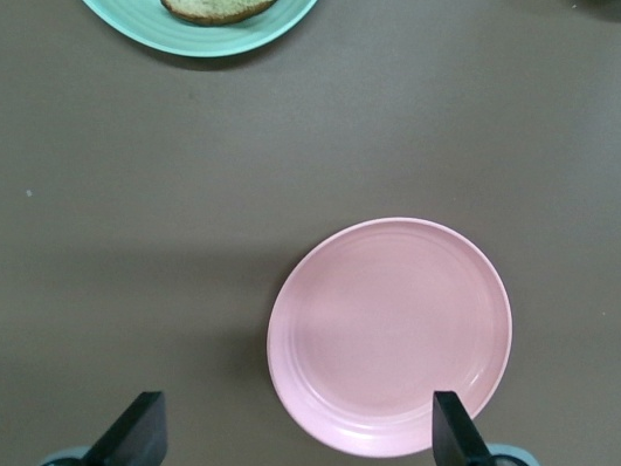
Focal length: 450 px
* **the pink plate seen at 390,336 depth estimate:** 15.0 inches
* **lens-to-surface at 494,74 distance:** 14.0 inches
* **the surface at 232,377 distance from lens:** 14.8 inches
* **depth to the surface at 437,238:** 14.0 inches
* **estimated 3D distance, the pink plate seen at 390,336 to the surface at 437,238:** 3.7 inches
* **real distance the surface at 232,377 to the surface at 494,74:** 12.8 inches
